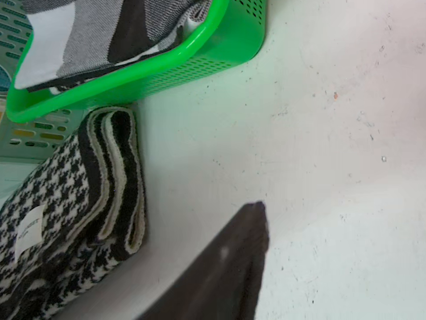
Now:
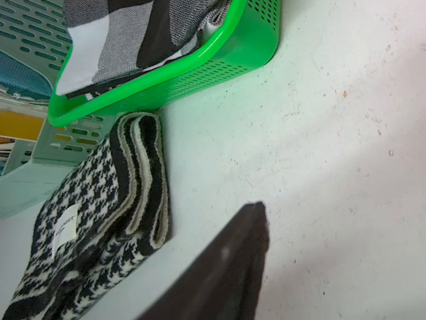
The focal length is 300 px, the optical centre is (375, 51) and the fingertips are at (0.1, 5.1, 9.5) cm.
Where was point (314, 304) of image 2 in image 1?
[302, 312]
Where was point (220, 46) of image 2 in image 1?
[202, 43]
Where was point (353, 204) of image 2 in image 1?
[344, 210]
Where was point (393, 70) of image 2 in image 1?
[386, 73]
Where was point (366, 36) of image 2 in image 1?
[358, 35]
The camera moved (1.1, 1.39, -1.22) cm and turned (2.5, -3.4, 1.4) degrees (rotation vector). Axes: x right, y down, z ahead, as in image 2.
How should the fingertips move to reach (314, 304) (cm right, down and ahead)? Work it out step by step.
Same point in image 1: (302, 312)
Lens distortion: small
Corrected for the turn = (302, 312) rotated by (-2.5, 3.4, -1.4) degrees = (325, 334)
Disparity in y = 334 - 304 = 30 px
Pixels from centre = 334 - 51 = 283 px
Depth = (focal length * move down - pixels from centre * move ahead) / disparity = (300 * 1.39 - 283 * (-1.22)) / 30 = (417 - (-345.26)) / 30 = 762.26 / 30 = 25.4 cm
Right of the camera ≈ -5.1 cm
Down from the camera ≈ 19.9 cm
Offset = (right, down, depth) - fingertips = (-5.1, 19.9, 25.4) - (0.1, 5.1, 9.5) = (-5.2, 14.8, 15.9) cm
If I closed now, would that point be between the fingertips? no
